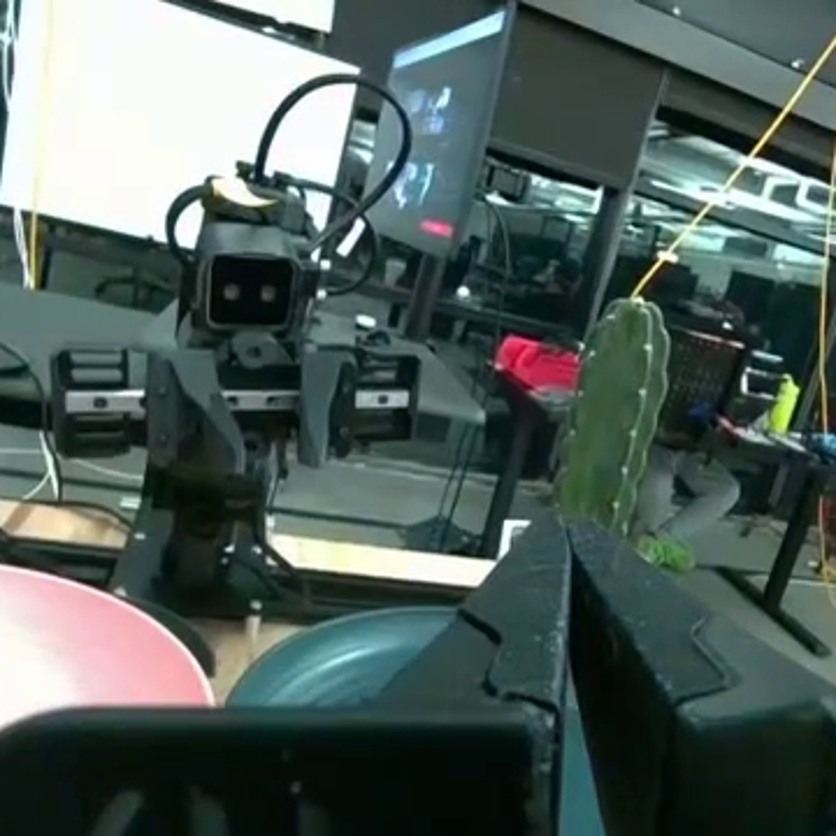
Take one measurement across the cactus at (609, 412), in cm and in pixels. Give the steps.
Actual size ~ 6.3 cm
Endpoints: (575, 405), (656, 423)
Size in the image = sqrt((656 - 575)**2 + (423 - 405)**2) = 83 px
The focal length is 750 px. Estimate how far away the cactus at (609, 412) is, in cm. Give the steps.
Distance from the camera = focal length * actual size / size in the image = 750 * 6.3 / 83 = 56.9 cm
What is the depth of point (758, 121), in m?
3.758
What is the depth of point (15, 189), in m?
2.604
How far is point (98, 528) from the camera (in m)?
0.718
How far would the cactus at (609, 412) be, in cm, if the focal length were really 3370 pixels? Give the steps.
Distance from the camera = focal length * actual size / size in the image = 3370 * 6.3 / 83 = 255.8 cm
